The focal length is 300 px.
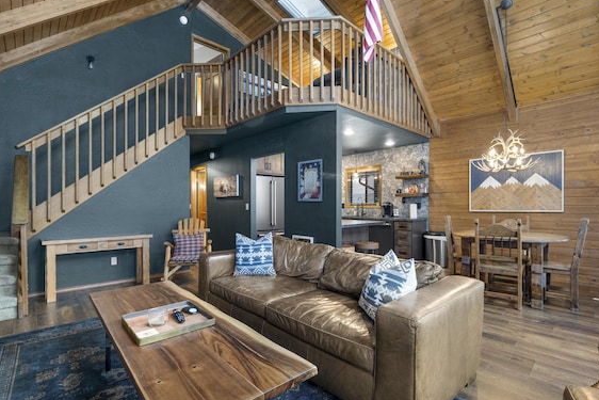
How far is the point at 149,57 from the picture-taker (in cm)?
573

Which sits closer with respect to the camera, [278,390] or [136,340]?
[278,390]

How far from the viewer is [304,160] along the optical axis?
15.0 feet

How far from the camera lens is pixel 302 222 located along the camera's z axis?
461cm

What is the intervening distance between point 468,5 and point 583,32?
1420 mm

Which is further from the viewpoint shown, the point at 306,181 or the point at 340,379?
the point at 306,181

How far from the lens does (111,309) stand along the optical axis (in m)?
1.95

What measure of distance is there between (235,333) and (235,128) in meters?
4.10

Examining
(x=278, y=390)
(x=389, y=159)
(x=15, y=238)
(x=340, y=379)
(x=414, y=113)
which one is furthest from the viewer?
(x=389, y=159)

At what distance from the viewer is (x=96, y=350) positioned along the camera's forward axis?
239 cm

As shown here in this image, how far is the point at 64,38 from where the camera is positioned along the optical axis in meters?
4.68

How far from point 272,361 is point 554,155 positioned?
5432 millimetres

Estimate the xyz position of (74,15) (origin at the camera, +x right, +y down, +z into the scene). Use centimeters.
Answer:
(-330, -270, 433)

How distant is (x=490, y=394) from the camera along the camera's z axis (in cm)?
197

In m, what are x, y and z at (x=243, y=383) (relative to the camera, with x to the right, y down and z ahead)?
(-0.22, 0.72, 1.17)

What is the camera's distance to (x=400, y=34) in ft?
15.4

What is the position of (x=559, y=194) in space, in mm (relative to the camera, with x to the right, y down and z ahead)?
(3900, -78, 4709)

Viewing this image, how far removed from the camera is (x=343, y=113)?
4.14 meters

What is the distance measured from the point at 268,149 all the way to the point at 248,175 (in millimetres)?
770

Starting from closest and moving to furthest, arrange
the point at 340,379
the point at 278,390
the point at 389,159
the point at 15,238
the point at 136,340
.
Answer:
the point at 278,390, the point at 136,340, the point at 340,379, the point at 15,238, the point at 389,159

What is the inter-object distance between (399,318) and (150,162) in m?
4.53

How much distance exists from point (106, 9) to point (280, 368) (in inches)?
234

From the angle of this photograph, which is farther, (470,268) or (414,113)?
(414,113)
